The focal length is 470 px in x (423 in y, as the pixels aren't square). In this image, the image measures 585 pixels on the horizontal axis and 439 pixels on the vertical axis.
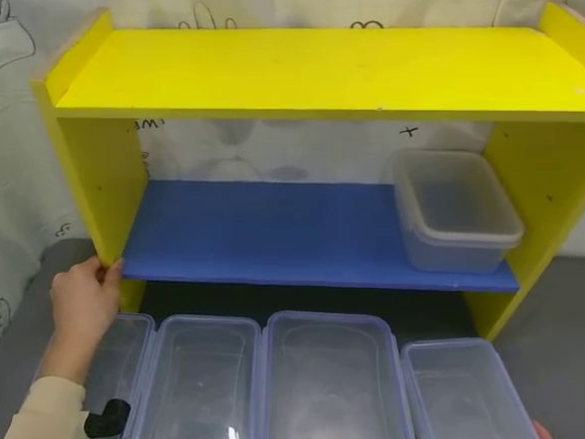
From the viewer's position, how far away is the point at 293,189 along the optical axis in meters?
0.712

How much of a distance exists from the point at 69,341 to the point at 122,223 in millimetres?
191

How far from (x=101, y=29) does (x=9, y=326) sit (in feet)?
1.626

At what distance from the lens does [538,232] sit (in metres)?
0.561

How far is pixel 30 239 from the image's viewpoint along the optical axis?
28.57 inches

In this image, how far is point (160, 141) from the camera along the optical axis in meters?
0.669

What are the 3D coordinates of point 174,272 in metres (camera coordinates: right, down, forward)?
(-0.148, 0.073, 0.581)

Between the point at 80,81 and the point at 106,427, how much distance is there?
0.386 meters

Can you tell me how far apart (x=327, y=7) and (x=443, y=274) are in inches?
14.80

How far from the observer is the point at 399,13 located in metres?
0.530

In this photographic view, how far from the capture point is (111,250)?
0.576 meters

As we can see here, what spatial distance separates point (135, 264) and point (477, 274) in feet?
1.374

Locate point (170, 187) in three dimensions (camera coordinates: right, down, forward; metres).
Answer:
(-0.186, -0.053, 0.697)

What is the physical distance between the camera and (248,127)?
0.647 metres

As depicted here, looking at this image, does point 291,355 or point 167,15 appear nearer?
point 167,15

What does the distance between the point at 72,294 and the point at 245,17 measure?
40.0 centimetres

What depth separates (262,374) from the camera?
0.562 metres

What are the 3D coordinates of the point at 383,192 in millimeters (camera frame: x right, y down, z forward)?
(134, -45, 722)

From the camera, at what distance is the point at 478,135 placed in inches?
26.29
